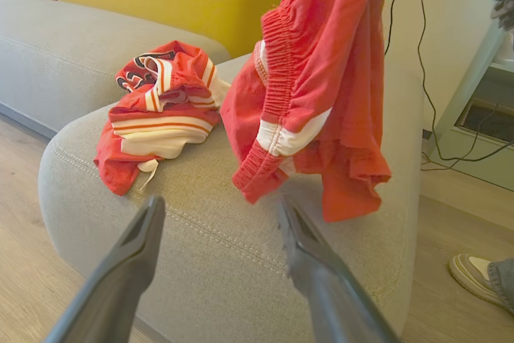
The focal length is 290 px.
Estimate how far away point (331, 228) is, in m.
0.314
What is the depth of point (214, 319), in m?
0.335
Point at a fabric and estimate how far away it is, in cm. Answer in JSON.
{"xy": [3, 49], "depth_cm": 82.0}
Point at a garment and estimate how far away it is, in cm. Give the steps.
Location: (164, 116)
Endpoints: (97, 147), (215, 69)
Size in the image = √((215 - 97)² + (147 - 69)²) = 141 px
Actual size ≈ 18.3 cm
Depth = focal length × actual size / size in the image = 290 × 18.3 / 141 = 37.6 cm
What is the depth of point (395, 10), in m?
1.126
